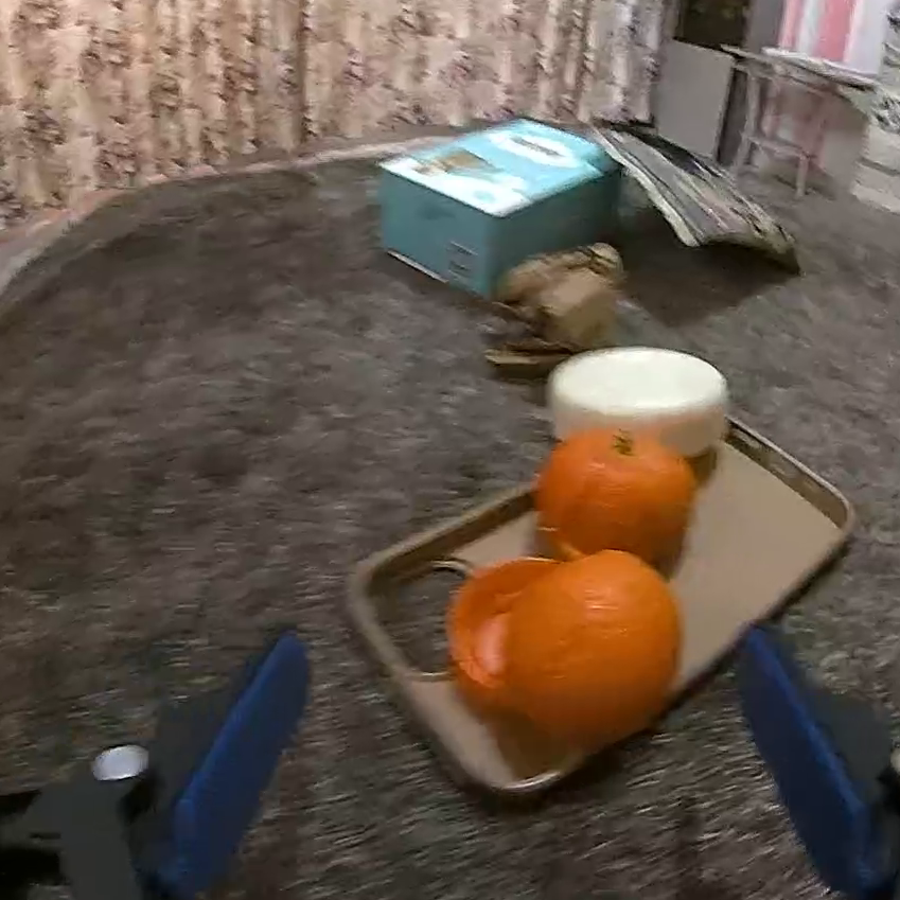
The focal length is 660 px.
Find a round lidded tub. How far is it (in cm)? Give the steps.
Position in the image: (640, 396)
Edges: (547, 384), (728, 411)
Apparent size = √((728 - 547)² + (411 - 384)²) = 183 px
True size ≈ 5.9 cm
Depth = focal length × true size / apparent size = 660 × 5.9 / 183 = 21.3 cm
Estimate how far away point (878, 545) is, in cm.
19.3
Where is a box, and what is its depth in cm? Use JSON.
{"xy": [497, 195], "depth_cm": 26.4}
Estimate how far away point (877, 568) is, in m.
0.186
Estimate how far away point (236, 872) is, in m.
0.109
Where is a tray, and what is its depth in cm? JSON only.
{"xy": [773, 529], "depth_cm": 19.7}
